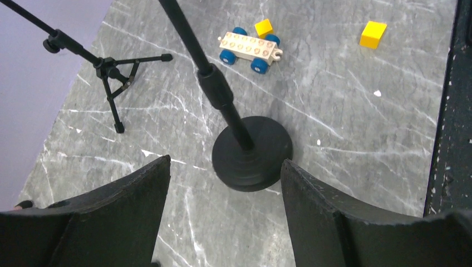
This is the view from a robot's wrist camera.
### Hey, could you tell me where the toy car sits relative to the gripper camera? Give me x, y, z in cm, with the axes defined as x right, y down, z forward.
2.6, -14.1, 39.2

